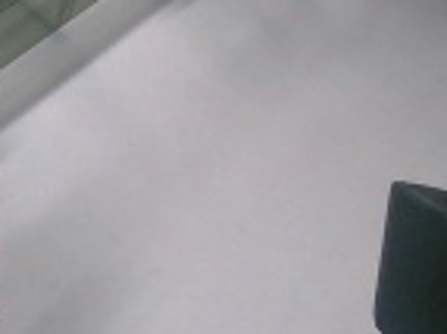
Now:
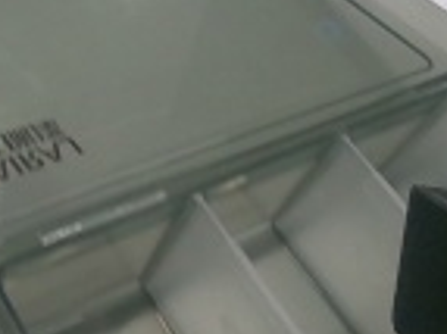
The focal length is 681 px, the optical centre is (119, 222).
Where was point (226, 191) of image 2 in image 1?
out of view
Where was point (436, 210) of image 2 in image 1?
on the gripper
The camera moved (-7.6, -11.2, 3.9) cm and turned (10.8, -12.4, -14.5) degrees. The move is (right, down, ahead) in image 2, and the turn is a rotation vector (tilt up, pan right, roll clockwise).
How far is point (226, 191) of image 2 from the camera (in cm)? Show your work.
In image 1: out of view, so can't triangulate
Estimated depth ≈ 16.5 cm
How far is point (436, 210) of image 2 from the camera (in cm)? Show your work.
In image 1: it moves with the camera, so can't triangulate
Estimated depth ≈ 8.8 cm
